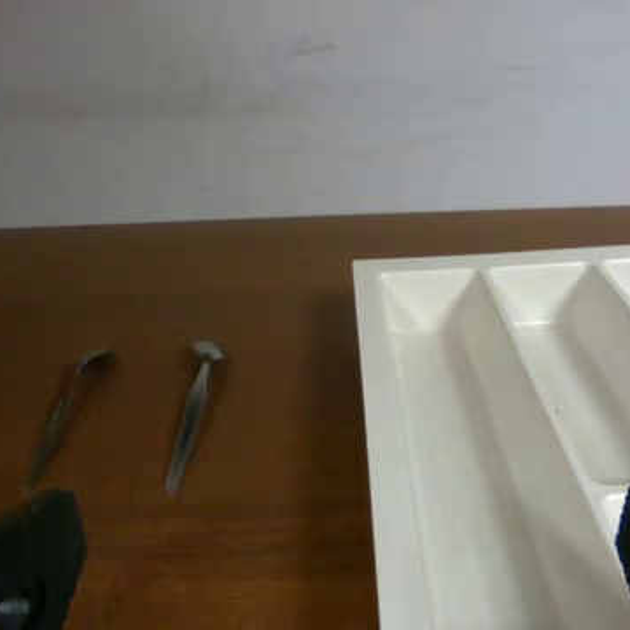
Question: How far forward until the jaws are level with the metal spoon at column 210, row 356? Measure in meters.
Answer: 0.286 meters.

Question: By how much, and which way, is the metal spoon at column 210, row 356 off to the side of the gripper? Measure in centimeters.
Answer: Left: 10.5 centimeters.

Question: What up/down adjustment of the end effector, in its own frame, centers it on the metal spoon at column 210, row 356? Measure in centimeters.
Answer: Down: 13.5 centimeters.

